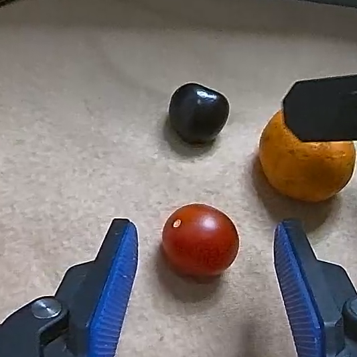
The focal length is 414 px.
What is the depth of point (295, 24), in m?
0.255
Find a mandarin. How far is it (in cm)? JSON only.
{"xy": [305, 163], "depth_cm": 15.0}
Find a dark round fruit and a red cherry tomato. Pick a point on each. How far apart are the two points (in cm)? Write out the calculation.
Dark round fruit: at (197, 112), depth ≈ 16.4 cm
Red cherry tomato: at (199, 239), depth ≈ 12.6 cm
Difference in the image plane ≈ 4.1 cm
Depth difference = 16.4 - 12.6 = 3.8 cm
Distance = √(difference in the image plane² + depth difference²) = √(4.1² + 3.8²) = 5.6 cm
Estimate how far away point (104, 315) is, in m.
0.082
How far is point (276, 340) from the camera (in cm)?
12.7
